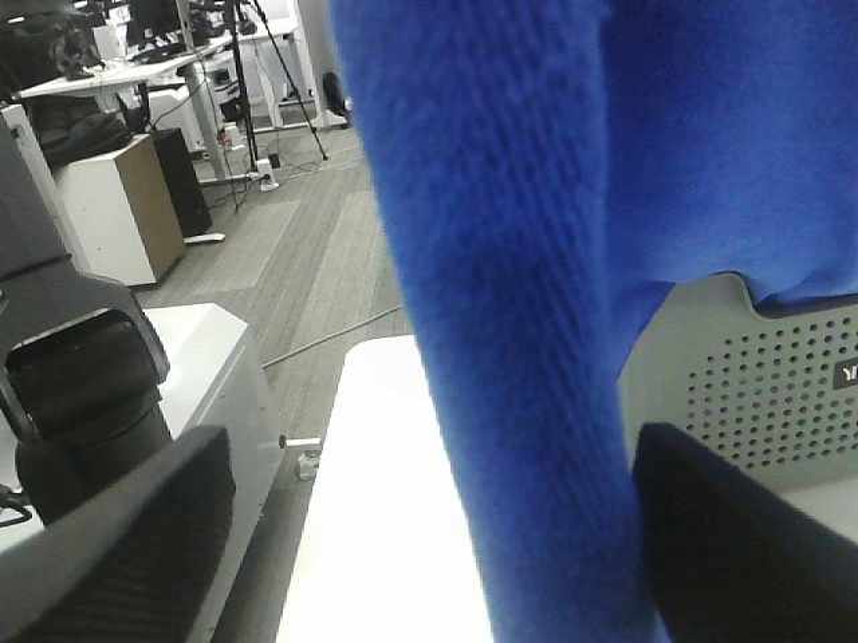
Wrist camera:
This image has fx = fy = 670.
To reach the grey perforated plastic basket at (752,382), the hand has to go right.
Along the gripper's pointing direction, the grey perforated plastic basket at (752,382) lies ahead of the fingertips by 0.25 m.
